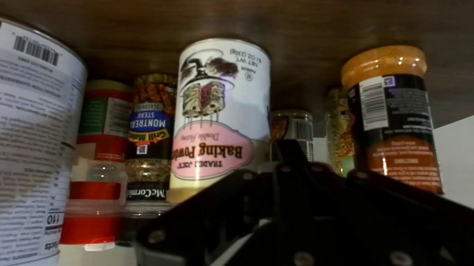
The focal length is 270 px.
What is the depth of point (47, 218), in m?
0.163
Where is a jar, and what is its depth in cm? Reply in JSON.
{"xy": [382, 72], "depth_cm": 17.7}
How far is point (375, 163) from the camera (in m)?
0.172
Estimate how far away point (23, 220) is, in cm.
15.0
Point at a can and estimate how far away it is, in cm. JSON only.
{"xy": [221, 137], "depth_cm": 15.3}
